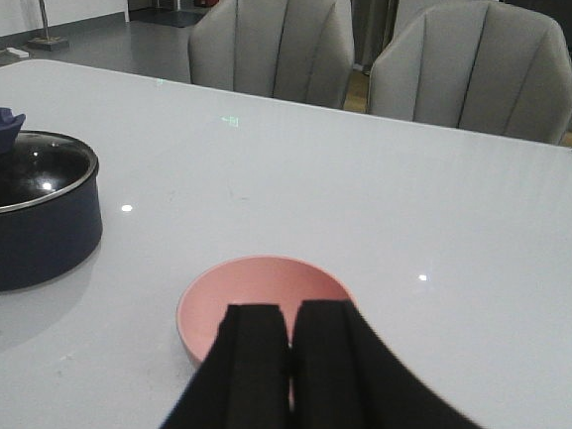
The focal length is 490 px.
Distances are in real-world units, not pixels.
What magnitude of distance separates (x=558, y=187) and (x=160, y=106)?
2.191ft

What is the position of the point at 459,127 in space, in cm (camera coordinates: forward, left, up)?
(127.4, -44.9, 22.6)

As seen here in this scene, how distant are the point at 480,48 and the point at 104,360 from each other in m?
1.159

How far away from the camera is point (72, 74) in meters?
1.013

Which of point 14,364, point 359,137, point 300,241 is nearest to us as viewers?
point 14,364

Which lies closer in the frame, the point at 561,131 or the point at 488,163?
the point at 488,163

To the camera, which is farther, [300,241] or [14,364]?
[300,241]

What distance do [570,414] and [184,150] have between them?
573 mm

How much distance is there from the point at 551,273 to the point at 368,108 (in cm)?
78.6

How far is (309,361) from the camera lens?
0.308ft

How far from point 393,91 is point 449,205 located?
64.9 cm

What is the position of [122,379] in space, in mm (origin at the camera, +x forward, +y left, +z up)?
(376, 125, -126)

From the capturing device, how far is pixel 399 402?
7.7cm

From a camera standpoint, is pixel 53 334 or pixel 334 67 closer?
pixel 53 334

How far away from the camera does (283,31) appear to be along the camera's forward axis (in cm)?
136.6

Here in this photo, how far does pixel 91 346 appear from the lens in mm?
401

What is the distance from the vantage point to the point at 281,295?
0.432 metres

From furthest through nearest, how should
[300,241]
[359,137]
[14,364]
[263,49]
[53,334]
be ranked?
1. [263,49]
2. [359,137]
3. [300,241]
4. [53,334]
5. [14,364]

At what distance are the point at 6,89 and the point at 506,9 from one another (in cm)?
113.2

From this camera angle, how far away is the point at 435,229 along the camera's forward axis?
1.942ft

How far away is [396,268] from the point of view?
52.1 cm

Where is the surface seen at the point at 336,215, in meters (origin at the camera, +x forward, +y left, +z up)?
(0.606, -0.063, -0.001)

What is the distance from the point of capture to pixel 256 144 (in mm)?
778
